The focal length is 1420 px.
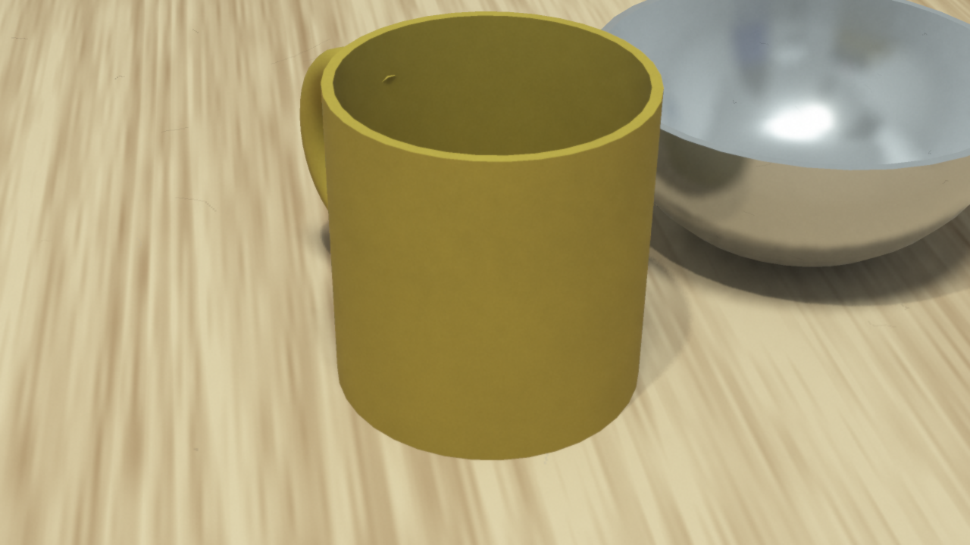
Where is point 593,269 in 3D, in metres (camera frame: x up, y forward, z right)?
(0.001, 0.356, 0.027)

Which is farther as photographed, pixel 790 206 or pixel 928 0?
pixel 928 0

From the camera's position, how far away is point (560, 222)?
1.125 ft

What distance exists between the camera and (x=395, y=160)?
337 mm

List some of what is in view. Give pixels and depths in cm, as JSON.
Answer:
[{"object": "mug", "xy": [486, 247], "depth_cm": 34.3}]

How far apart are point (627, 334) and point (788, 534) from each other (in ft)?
0.219

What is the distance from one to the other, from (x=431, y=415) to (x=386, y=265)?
0.045 meters

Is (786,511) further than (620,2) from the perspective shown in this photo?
No

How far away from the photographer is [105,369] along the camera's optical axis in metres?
0.412

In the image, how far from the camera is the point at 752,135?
1.693 ft

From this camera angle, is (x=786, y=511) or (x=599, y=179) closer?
(x=599, y=179)

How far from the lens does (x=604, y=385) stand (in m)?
0.382

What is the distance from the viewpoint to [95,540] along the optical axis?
35.3 cm

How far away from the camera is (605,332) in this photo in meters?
0.372

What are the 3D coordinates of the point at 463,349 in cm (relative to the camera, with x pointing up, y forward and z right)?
(-1.9, 36.0, -0.5)

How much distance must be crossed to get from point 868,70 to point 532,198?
0.221m

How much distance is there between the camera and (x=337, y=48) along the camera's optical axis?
409 millimetres

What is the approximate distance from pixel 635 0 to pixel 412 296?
12.88 inches
